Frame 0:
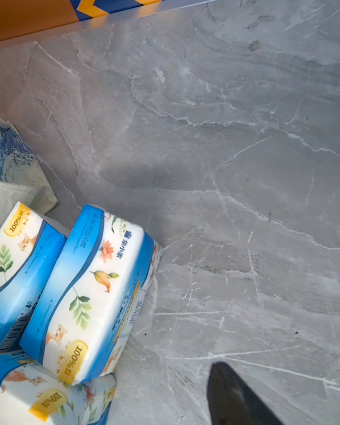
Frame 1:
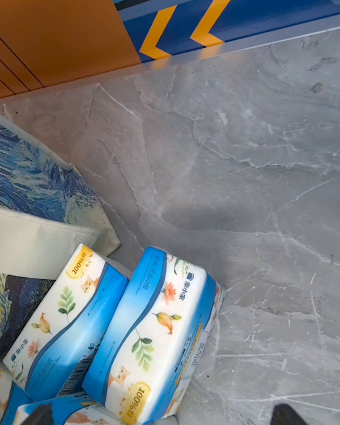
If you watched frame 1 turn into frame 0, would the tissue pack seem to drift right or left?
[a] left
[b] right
a
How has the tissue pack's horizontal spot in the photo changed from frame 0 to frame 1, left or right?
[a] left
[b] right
b
